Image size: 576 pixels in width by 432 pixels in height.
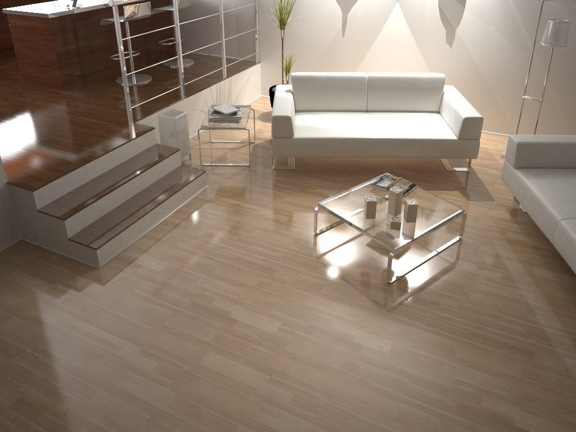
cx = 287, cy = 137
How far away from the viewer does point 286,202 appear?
394cm

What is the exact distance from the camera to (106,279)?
309 centimetres

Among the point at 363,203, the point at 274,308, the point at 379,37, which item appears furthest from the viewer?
the point at 379,37

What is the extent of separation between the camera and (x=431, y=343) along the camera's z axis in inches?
103

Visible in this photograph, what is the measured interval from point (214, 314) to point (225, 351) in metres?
0.28

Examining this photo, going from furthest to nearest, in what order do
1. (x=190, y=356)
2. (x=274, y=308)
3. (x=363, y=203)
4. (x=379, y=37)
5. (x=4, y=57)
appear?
(x=4, y=57), (x=379, y=37), (x=363, y=203), (x=274, y=308), (x=190, y=356)

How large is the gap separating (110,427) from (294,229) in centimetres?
175

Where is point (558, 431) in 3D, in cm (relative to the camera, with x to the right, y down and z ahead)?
(119, 129, 216)

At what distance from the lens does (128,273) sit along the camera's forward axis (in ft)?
10.3

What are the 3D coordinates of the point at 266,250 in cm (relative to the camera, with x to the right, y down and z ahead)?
(-15, 77, 336)

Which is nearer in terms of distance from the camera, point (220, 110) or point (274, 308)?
point (274, 308)

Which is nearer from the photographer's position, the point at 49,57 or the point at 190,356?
the point at 190,356

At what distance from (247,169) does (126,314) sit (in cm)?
189

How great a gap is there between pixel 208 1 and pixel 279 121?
2782 mm

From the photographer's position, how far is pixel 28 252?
335cm

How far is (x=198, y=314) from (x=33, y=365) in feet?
2.80

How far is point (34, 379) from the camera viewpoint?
241cm

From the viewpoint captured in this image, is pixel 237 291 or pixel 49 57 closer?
pixel 237 291

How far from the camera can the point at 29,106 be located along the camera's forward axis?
4690 millimetres

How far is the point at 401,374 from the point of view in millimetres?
2436

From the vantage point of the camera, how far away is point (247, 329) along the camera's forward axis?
2.71 meters

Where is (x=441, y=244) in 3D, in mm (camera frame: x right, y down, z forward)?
(1064, 748, 3419)

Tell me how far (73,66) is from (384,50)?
334 cm
